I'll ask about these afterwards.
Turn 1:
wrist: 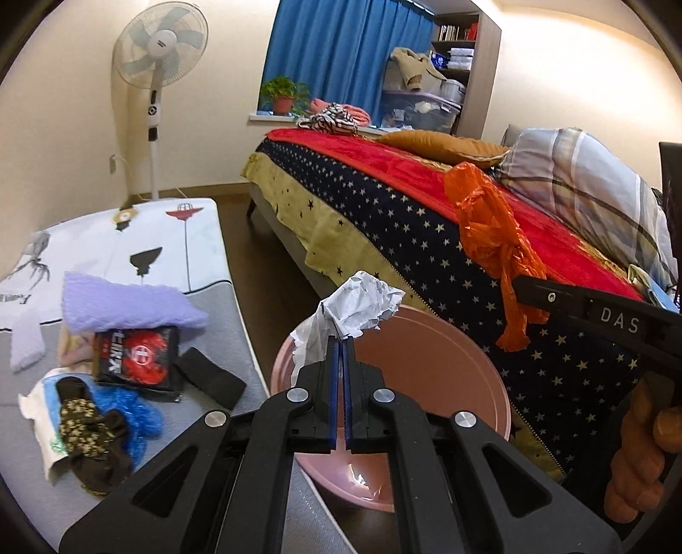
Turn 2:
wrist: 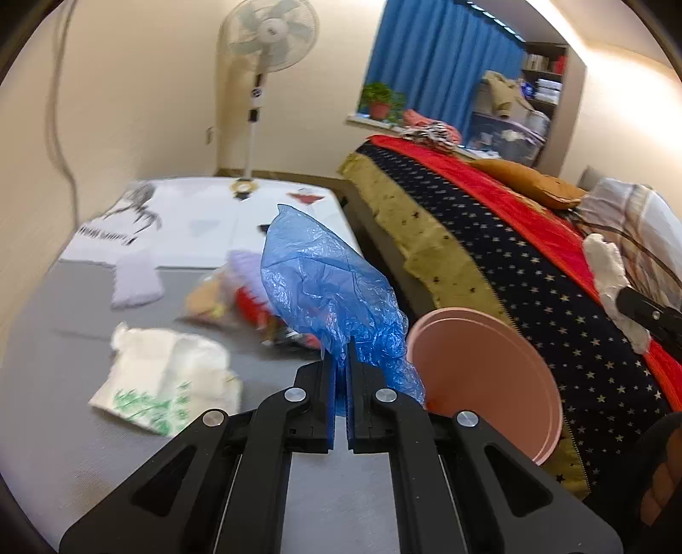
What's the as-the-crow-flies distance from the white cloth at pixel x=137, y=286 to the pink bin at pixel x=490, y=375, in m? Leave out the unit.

0.514

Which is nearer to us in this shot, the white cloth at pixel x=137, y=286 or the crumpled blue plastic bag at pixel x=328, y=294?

crumpled blue plastic bag

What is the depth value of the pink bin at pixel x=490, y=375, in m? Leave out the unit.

0.359

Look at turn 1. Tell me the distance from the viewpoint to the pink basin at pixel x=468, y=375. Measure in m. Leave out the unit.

0.285

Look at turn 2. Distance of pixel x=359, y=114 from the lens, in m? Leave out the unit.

1.568

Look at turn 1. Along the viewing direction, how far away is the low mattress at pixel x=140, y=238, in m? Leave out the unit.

0.337

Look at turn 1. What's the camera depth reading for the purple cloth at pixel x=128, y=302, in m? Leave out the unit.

0.174

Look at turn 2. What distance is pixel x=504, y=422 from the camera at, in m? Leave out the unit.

0.319

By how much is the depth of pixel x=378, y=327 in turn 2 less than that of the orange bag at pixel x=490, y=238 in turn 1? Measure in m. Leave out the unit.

0.034

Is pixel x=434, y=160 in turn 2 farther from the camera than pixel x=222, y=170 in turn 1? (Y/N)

N

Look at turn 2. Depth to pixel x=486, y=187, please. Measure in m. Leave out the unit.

0.511

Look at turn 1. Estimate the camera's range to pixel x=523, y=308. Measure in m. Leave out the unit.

0.146

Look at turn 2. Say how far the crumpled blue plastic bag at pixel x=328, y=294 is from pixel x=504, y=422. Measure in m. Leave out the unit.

0.410

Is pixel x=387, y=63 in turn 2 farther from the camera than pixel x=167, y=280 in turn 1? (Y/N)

Y

